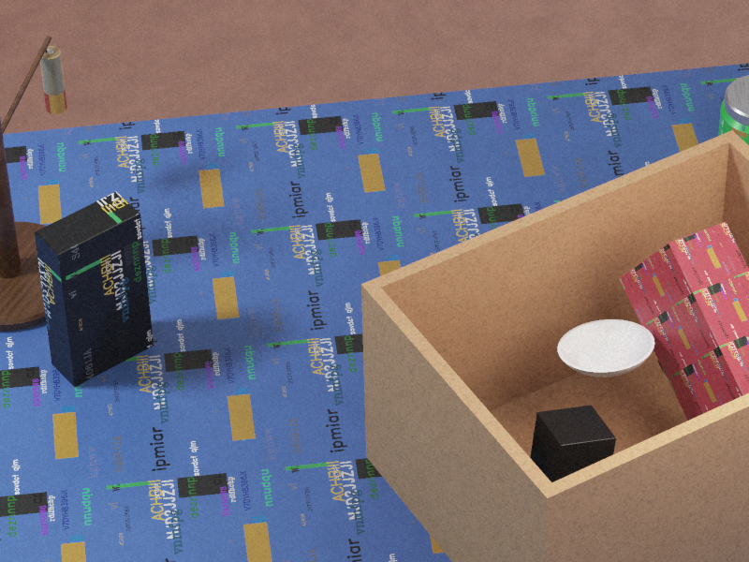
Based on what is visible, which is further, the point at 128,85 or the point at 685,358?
the point at 128,85

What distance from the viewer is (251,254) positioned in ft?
9.483

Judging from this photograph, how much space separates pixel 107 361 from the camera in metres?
2.764

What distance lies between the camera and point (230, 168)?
2.988m

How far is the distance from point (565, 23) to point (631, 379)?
1.563 meters

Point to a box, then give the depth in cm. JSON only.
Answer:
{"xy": [95, 288], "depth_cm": 269.6}

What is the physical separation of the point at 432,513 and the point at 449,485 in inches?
2.82

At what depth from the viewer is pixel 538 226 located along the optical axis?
8.506ft

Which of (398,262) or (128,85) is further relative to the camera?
(128,85)

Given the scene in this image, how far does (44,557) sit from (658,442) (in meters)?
0.586

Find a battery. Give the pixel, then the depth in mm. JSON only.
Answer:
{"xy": [53, 81], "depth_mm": 2811}

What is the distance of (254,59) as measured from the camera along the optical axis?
418.7cm

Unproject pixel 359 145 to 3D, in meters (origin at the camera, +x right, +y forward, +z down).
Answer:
(-0.015, 3.011, -0.142)

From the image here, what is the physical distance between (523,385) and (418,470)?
0.192 meters

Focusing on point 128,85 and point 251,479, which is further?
point 128,85

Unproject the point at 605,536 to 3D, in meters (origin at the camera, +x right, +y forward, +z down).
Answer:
(0.194, 2.418, 0.214)

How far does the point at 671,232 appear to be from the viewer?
8.860 feet

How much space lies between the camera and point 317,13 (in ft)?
13.990

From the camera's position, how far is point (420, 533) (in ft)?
8.567
